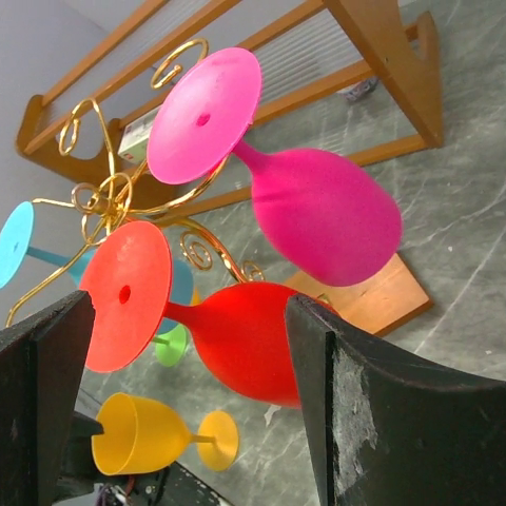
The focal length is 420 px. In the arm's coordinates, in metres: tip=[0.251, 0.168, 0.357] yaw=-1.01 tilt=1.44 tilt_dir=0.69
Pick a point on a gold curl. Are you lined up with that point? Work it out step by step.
Gold curl: pixel (156, 84)
Spot straight below the gripper: (477, 405)
Error right in the image ~ -0.062 m
Error up in the image ~ 0.180 m
Image right, in the arm's axes = (cos(yaw), sin(yaw)) = (cos(-1.01), sin(-1.01)) = (0.532, -0.847)
Image up, in the arm's axes = (-sin(yaw), cos(yaw)) = (0.847, 0.532)
Move = error right * image right + error up * image up = -0.062 * (0.532, -0.847) + 0.180 * (0.847, 0.532) = (0.119, 0.148) m
Goal = tip + move = (0.251, 0.168) + (0.119, 0.148) = (0.370, 0.316) m
Distance to move = sqrt(0.119**2 + 0.148**2) = 0.190 m
Lined up (within 0.02 m)? 0.190 >= 0.02, so no
